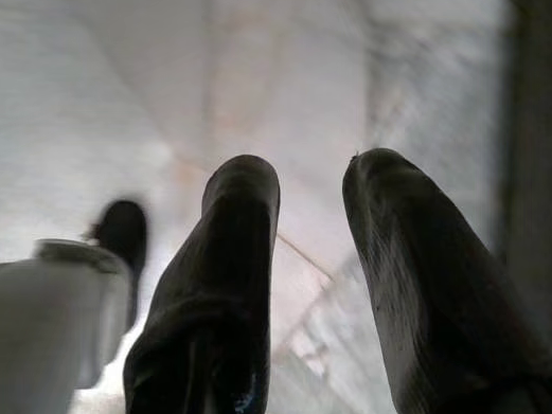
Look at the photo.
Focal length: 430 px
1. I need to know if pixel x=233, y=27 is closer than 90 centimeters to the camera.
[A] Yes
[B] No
A
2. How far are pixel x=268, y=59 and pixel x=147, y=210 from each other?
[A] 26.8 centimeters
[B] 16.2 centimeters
A
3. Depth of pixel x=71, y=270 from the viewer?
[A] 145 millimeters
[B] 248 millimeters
B
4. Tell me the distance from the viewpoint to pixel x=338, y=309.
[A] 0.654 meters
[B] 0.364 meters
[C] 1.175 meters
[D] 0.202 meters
A
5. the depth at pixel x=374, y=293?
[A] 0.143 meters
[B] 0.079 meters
B
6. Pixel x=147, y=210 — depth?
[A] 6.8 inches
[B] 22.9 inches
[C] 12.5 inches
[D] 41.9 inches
B
